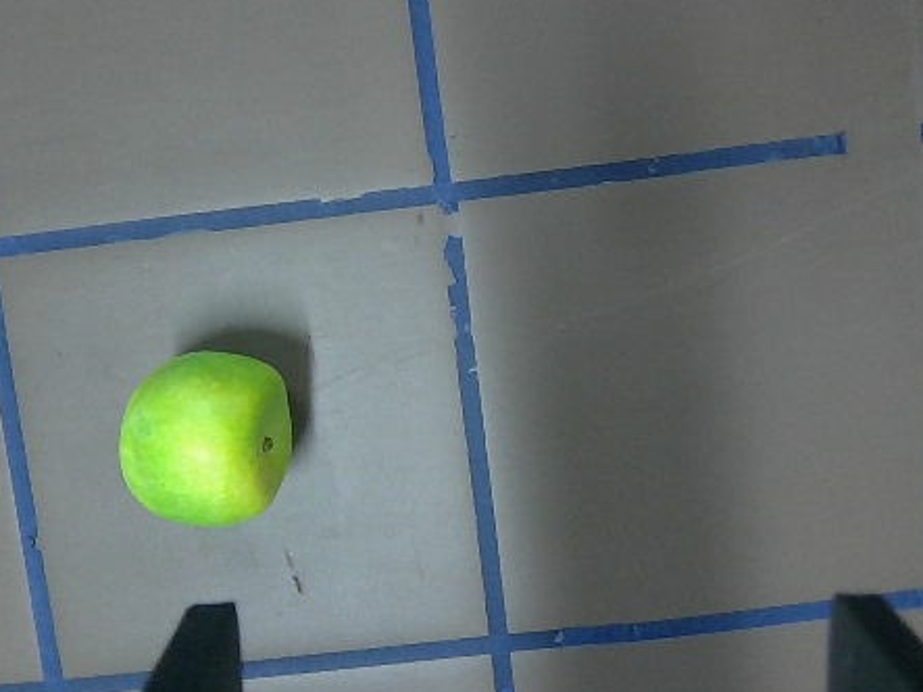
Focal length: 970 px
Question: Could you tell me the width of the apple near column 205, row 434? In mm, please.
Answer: roughly 78 millimetres

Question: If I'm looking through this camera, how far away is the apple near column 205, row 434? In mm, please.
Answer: The depth is 427 millimetres.

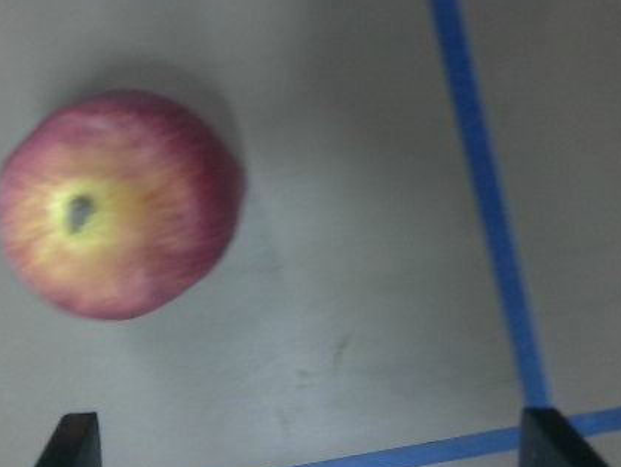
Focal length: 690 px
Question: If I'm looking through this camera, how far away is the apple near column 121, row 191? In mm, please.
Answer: The depth is 222 millimetres.

